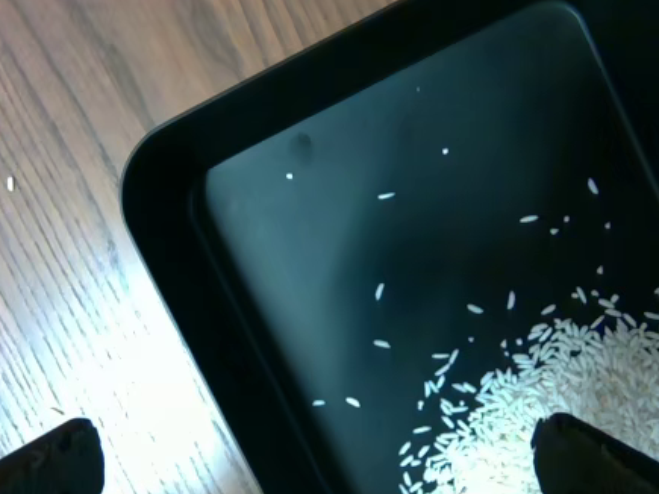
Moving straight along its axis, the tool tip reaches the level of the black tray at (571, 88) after 12.2 cm.
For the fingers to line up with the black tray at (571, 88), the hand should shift 9.6 cm to the right.
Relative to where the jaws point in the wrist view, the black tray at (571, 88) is 5.3 cm up.
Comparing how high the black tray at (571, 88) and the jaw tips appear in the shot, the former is higher.
